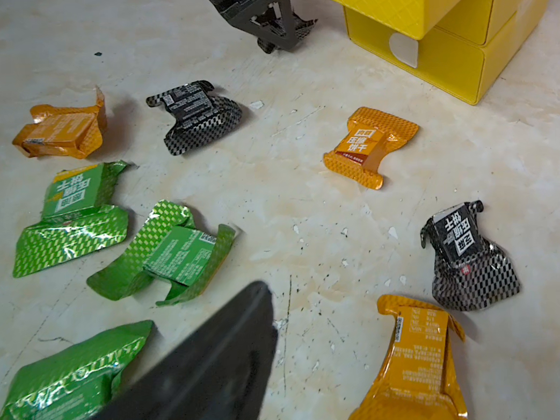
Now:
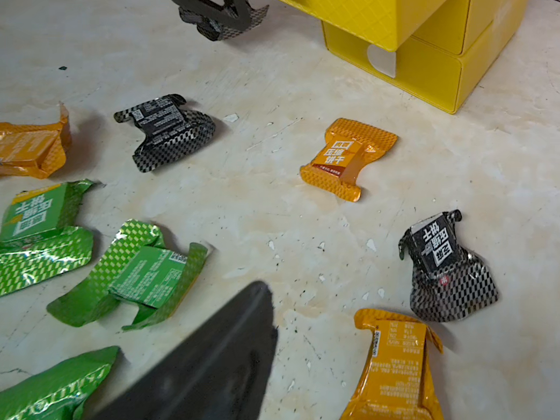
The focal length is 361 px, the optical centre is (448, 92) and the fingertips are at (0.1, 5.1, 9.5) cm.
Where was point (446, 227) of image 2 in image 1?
[468, 218]
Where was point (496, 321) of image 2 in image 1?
[517, 312]
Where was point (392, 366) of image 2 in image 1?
[414, 352]
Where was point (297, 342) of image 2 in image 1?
[321, 324]
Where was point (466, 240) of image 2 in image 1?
[487, 231]
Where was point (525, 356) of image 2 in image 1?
[547, 349]
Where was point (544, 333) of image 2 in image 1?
out of view
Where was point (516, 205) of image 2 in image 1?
[538, 198]
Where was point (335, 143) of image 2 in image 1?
[358, 131]
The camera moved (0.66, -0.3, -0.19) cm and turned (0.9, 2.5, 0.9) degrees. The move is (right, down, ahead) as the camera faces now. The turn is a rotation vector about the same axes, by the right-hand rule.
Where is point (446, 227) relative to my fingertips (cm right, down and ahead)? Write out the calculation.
In image 1: (468, 218)
Lens distortion: small
With the camera's turn undone = (468, 218) rotated by (-0.9, -2.5, -0.9) degrees = (454, 224)
Disparity in x = 454 - 446 = 8 px, too small to triangulate
Depth by eye ≈ 29.2 cm
Right of the camera ≈ -0.1 cm
Down from the camera ≈ 10.2 cm
Offset = (right, down, depth) - fingertips = (-0.1, 10.2, 29.2) - (0.1, 5.1, 9.5) = (-0.2, 5.1, 19.7) cm
If I closed now, would that point be between the fingertips? no
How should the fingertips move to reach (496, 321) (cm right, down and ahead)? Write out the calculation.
In image 1: (517, 312)
Lens distortion: small
With the camera's turn undone = (517, 312) rotated by (-0.9, -2.5, -0.9) degrees = (505, 317)
Disparity in x = 505 - 496 = 9 px, too small to triangulate
Depth by eye ≈ 26.7 cm
Right of the camera ≈ 3.5 cm
Down from the camera ≈ 15.8 cm
Offset = (right, down, depth) - fingertips = (3.5, 15.8, 26.7) - (0.1, 5.1, 9.5) = (3.4, 10.7, 17.2) cm
If I closed now, would that point be between the fingertips? no
